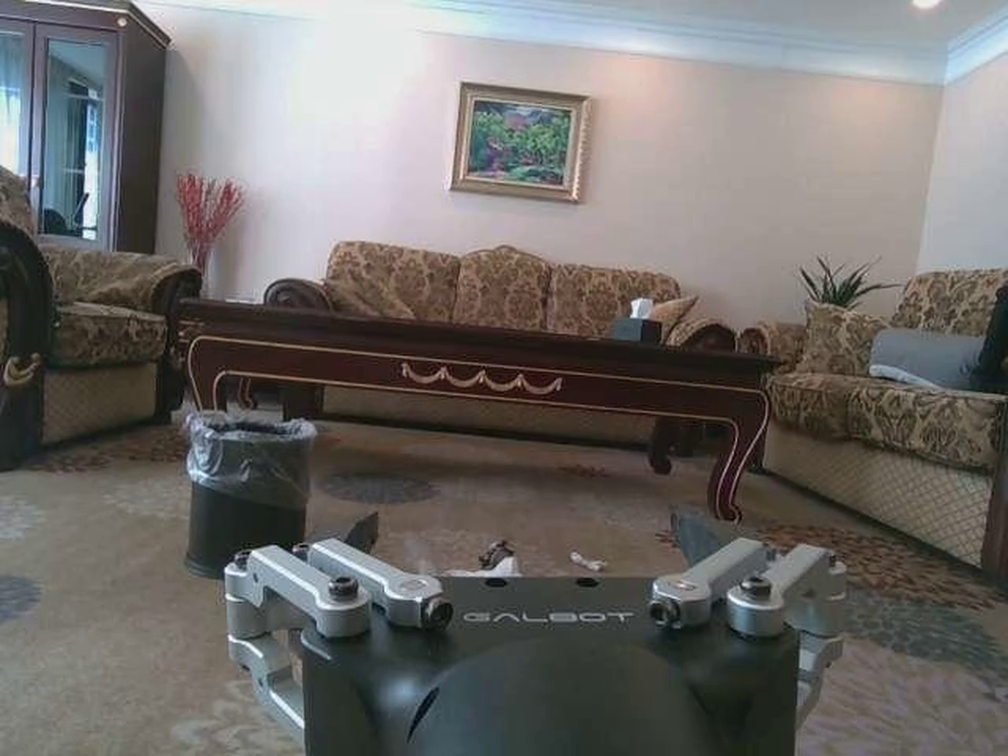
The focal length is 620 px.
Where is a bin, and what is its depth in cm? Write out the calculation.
Pixel: (248, 492)
Opposite edges: (191, 495), (309, 495)
Size in pixels = 309 - 191 = 118 px
Physical size ~ 20.8 cm
Distance from the camera = focal length * physical size / size in pixels = 620 * 20.8 / 118 = 109.3 cm
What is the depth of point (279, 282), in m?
2.91
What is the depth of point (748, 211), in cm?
381.6
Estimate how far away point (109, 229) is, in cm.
337.1
